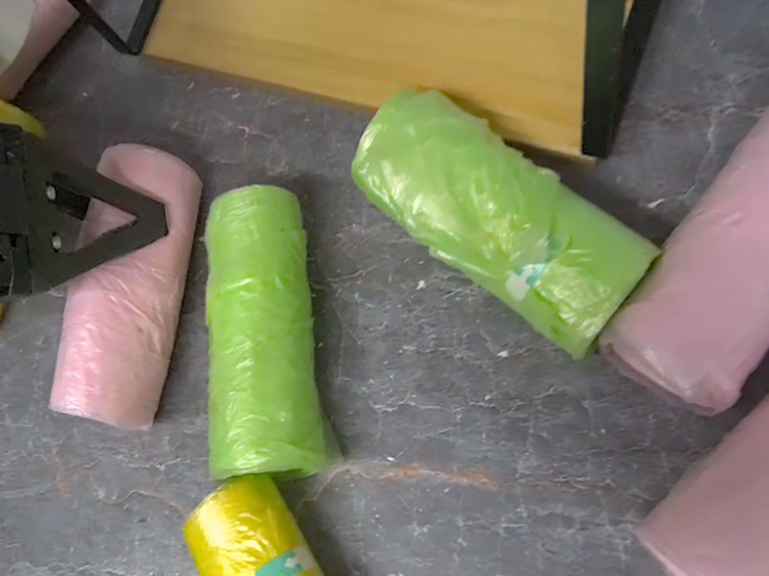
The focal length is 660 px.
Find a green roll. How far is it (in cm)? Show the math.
Location: (474, 199)
Opposite edges: (370, 124), (619, 305)
Size in pixels = sqrt((619 - 370)^2 + (305 - 124)^2) = 308 px
Real size: about 13.8 cm
Distance = focal length * real size / size in pixels = 660 * 13.8 / 308 = 29.6 cm
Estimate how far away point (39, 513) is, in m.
0.378
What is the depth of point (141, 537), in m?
0.355
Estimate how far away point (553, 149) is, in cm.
32.1
